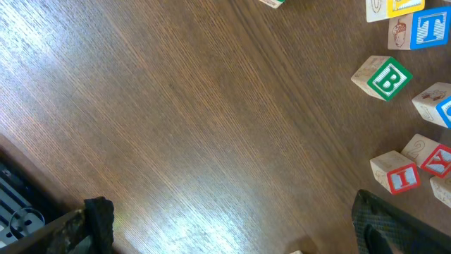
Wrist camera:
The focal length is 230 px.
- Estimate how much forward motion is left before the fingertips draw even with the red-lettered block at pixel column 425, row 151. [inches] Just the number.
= 5.3
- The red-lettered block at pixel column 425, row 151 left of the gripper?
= No
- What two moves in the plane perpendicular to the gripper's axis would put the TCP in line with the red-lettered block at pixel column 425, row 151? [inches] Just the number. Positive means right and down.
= (8.3, 2.2)
